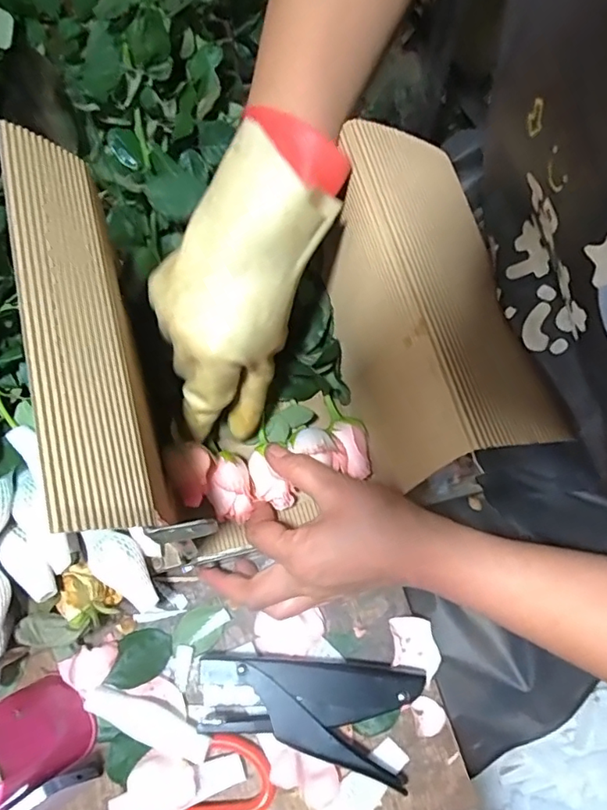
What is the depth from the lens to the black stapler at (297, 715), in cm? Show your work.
Edge pixels: (200, 659), (418, 697)
True size across the view ≈ 15.1 cm
Size in pixels = √((418 - 200)² + (697 - 659)²) = 221 px
Focal length ≈ 520 px
Depth = focal length × true size / size in pixels = 520 × 15.1 / 221 = 35.5 cm
